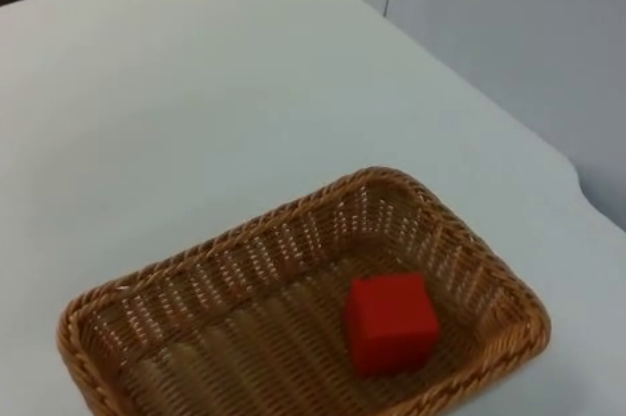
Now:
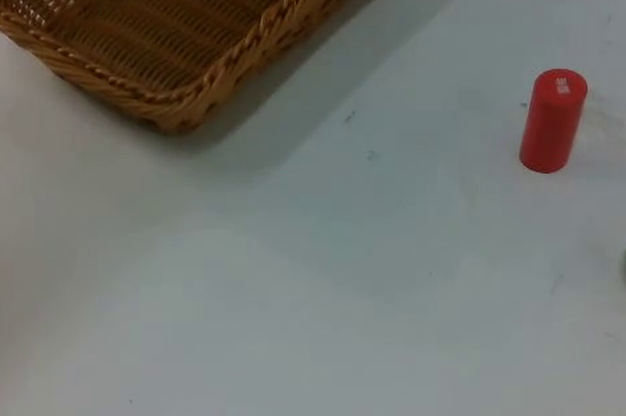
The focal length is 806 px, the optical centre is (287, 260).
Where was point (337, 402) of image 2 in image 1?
out of view
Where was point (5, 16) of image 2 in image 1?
[80, 360]
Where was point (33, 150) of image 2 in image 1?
out of view
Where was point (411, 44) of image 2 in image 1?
out of view
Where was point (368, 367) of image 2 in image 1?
out of view
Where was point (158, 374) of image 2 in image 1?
out of view
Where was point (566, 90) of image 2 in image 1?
out of view
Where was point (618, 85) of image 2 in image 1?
out of view
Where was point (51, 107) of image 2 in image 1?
out of view
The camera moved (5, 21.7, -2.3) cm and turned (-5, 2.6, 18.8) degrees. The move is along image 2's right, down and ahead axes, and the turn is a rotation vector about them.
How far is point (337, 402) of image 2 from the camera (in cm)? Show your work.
Match in image 1: out of view, so can't triangulate
Depth ~ 42.0 cm
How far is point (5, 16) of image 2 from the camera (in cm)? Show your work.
Match in image 1: (80, 360)
Lens distortion: small
Without the rotation = (80, 360) rotated by (5, -2.6, -18.8) degrees = (76, 358)
Parallax in y = 358 - 16 = 342 px
Pixels from centre = 358 - 260 = 98 px
Depth = (focal length * move down - pixels from centre * move ahead) / parallax = (806 * 21.7 - 98 * (-2.3)) / 342 = (17490.2 - (-225.4)) / 342 = 17715.6 / 342 = 51.8 cm
